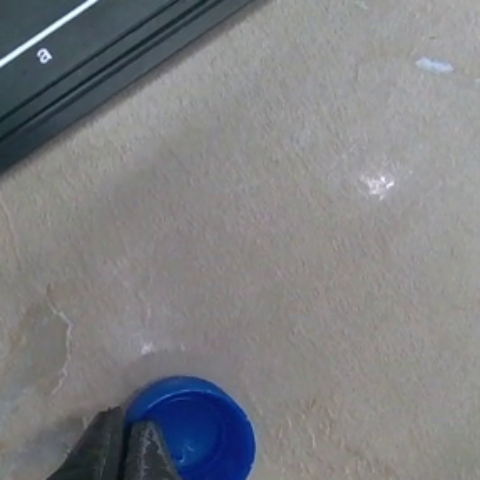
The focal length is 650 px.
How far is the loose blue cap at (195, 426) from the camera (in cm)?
15.3
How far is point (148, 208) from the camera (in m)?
0.148
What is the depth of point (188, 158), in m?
0.147
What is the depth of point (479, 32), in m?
0.153
